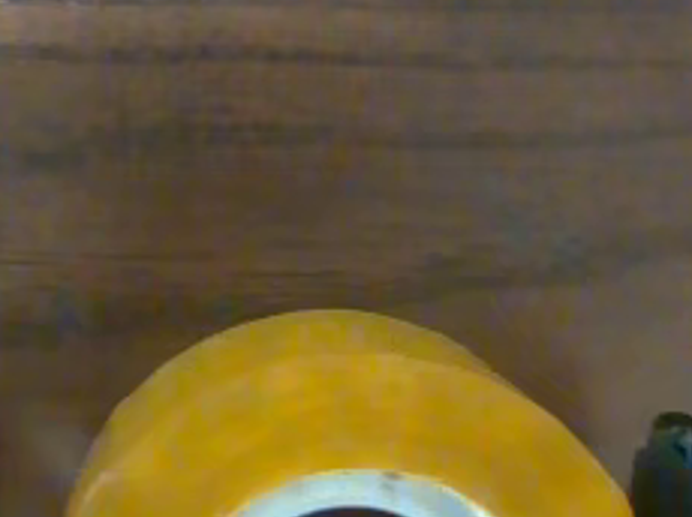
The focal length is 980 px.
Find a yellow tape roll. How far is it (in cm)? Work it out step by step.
Position in the image: (329, 410)
Edges: (70, 498), (624, 498)
Size in the image = 624 - 70 = 554 px
Actual size ≈ 4.7 cm
Distance from the camera = focal length * actual size / size in the image = 980 * 4.7 / 554 = 8.3 cm
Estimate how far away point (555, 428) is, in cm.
8.2
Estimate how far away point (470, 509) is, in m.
0.082
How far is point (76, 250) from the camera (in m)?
0.099
